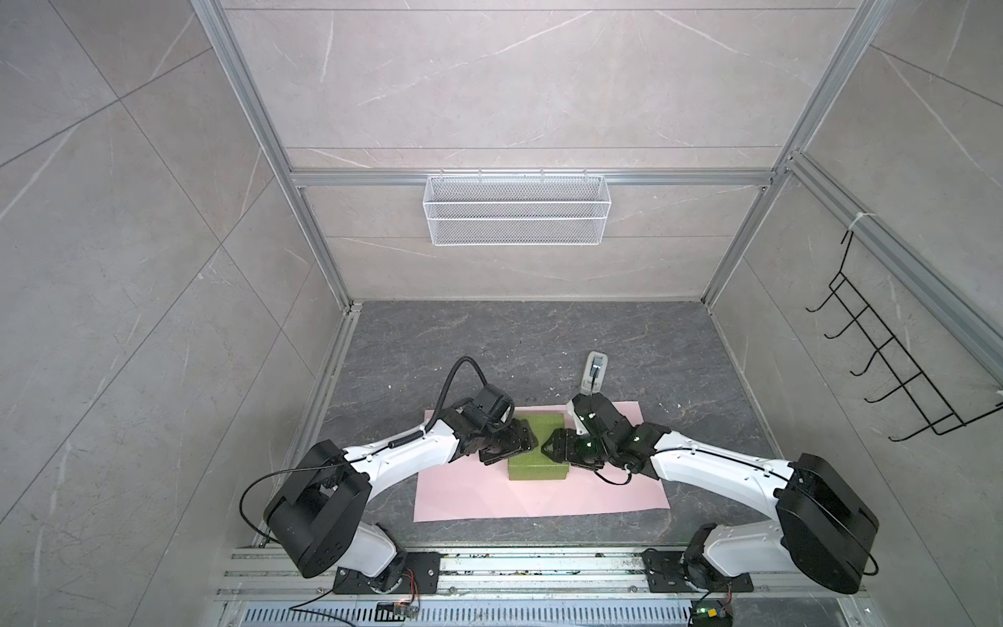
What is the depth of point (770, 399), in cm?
99.6
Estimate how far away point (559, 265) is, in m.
1.162
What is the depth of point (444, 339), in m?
1.129
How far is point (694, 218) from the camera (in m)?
1.042
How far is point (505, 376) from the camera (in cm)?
104.6
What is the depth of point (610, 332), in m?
1.151
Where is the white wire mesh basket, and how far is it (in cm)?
(470, 215), 95.5 cm
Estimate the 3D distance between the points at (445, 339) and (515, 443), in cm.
47.1
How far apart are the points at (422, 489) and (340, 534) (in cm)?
43.7
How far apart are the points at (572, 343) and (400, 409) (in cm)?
51.6
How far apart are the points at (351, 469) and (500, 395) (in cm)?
29.2
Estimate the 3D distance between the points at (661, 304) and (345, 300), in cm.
102.4
